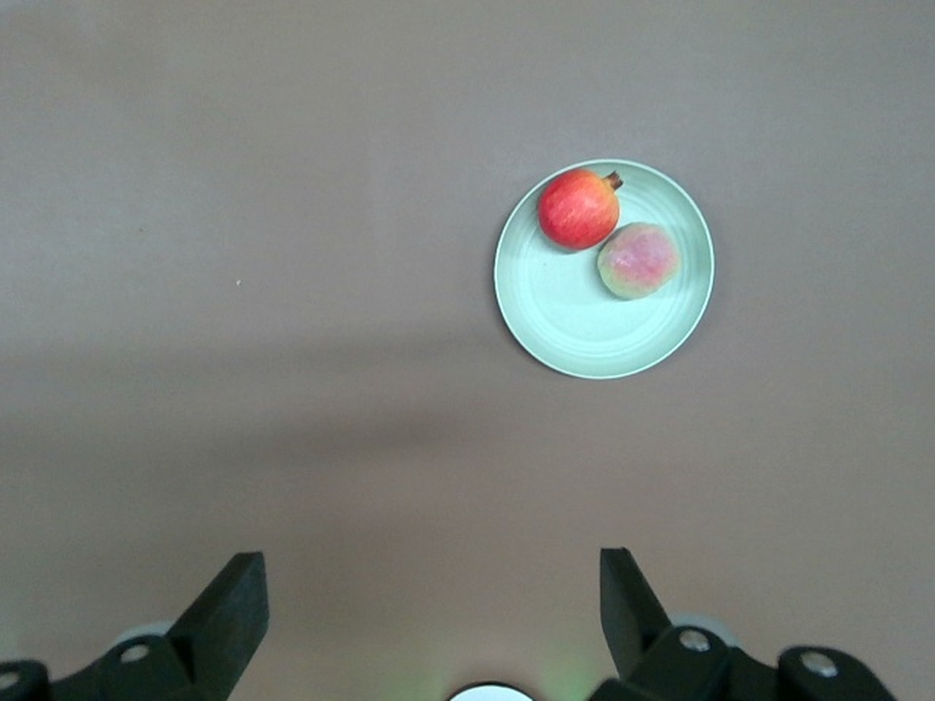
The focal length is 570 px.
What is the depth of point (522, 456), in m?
0.645
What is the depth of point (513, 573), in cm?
67.1
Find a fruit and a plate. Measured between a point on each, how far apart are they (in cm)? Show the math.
Fruit: at (579, 205), depth ≈ 53.0 cm
Plate: at (592, 335), depth ≈ 60.9 cm
Offset across the image ≈ 12.3 cm
Depth offset = 60.9 − 53.0 = 7.9 cm
Straight-line distance = √(offset across the image² + depth offset²) = √(12.3² + 7.9²) = 14.6 cm
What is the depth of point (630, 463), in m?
0.640
